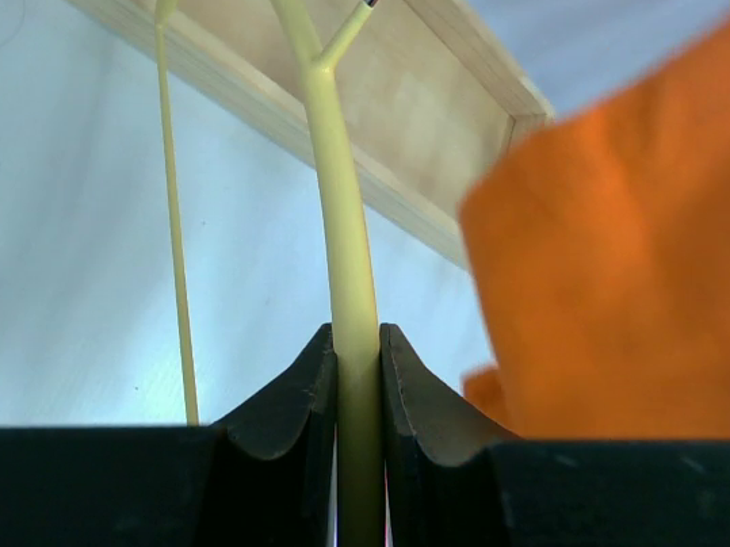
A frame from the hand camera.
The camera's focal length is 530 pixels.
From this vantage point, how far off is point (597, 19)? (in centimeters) 62
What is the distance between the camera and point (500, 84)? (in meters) 0.64
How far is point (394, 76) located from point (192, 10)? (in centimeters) 22
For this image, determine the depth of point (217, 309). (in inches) 16
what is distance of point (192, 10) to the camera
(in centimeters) 39
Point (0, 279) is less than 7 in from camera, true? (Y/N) N
